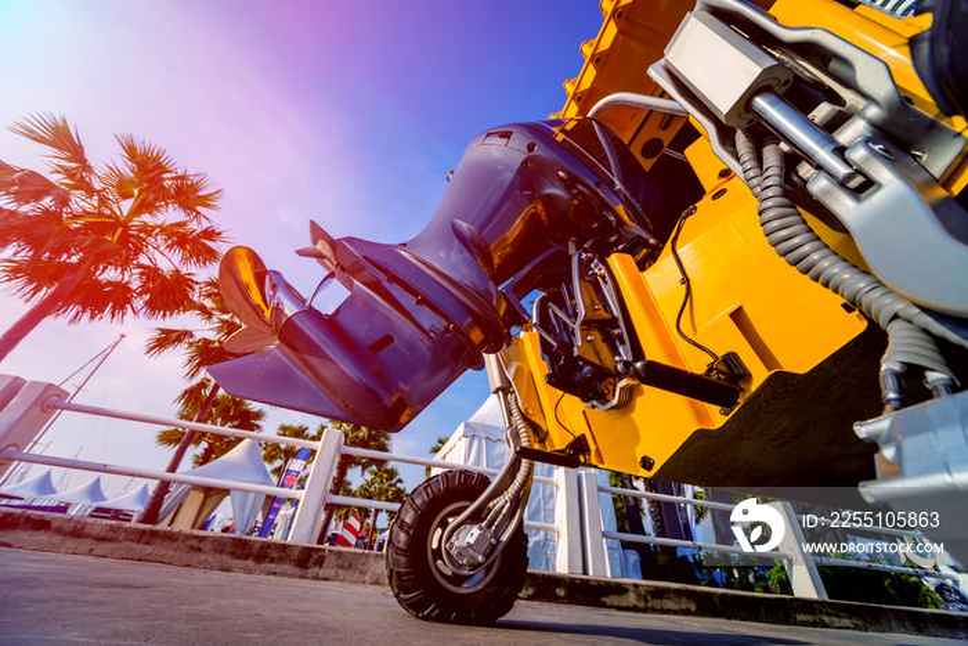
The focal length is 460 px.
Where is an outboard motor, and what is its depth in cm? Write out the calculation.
Location: (437, 277)
Endpoints: (230, 393), (636, 161)
Span in pixels = sqrt((636 - 230)**2 + (393 - 161)**2) = 468 px
Real span ~ 145.2 cm
Depth = focal length * real span / span in pixels = 460 * 145.2 / 468 = 142.7 cm
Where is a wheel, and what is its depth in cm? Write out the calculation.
Location: (430, 566)
Endpoints: (415, 488), (481, 623)
Span in pixels = sqrt((481 - 415)**2 + (623 - 488)**2) = 150 px
Real span ~ 47.0 cm
Depth = focal length * real span / span in pixels = 460 * 47.0 / 150 = 144.1 cm
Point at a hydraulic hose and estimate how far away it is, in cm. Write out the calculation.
Location: (519, 476)
Endpoints: (499, 526), (513, 394)
Span in pixels = sqrt((513 - 499)**2 + (526 - 394)**2) = 133 px
Real span ~ 42.8 cm
Depth = focal length * real span / span in pixels = 460 * 42.8 / 133 = 148.0 cm
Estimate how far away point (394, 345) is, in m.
1.365
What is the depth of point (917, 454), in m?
0.656
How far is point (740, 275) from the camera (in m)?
1.178
